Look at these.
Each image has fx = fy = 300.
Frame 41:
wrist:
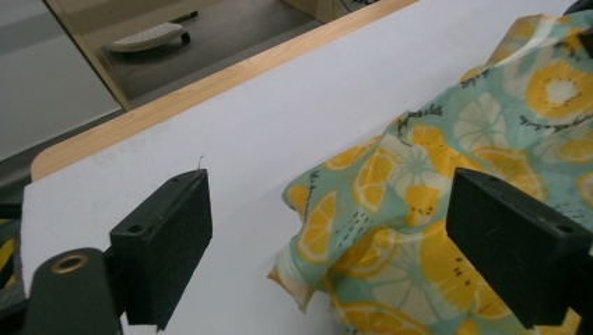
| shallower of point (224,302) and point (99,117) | point (224,302) |
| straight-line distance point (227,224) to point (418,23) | 0.396 meters |
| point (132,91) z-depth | 1.439 meters |
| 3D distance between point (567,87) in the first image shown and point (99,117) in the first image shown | 1.475 meters |
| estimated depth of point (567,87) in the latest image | 0.194 meters |
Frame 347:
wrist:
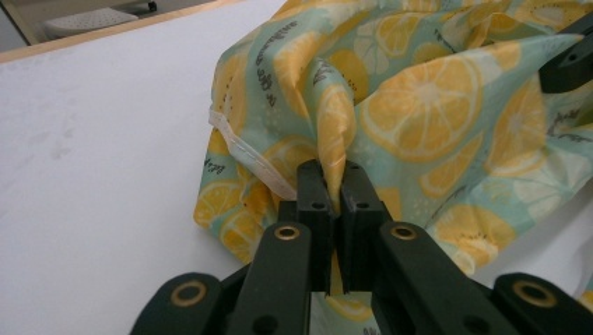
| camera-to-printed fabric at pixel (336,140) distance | 0.095 meters |
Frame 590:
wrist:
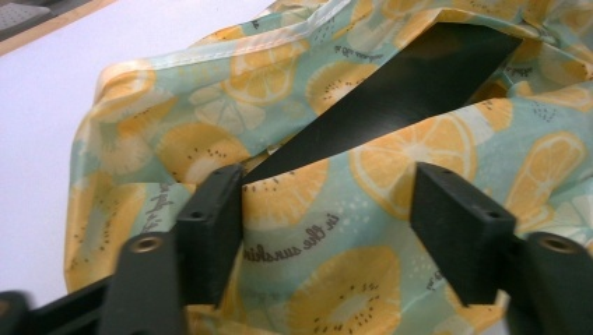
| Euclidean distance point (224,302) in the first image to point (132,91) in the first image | 1.495 meters |
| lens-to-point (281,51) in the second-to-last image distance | 0.103 meters |
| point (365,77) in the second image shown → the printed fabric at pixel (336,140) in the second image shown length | 0.084 meters |
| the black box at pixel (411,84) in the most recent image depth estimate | 0.162 meters |
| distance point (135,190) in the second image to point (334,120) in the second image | 0.159 meters |
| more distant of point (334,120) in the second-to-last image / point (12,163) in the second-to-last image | point (12,163) in the second-to-last image |
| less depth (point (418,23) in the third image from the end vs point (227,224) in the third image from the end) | point (227,224) in the third image from the end |
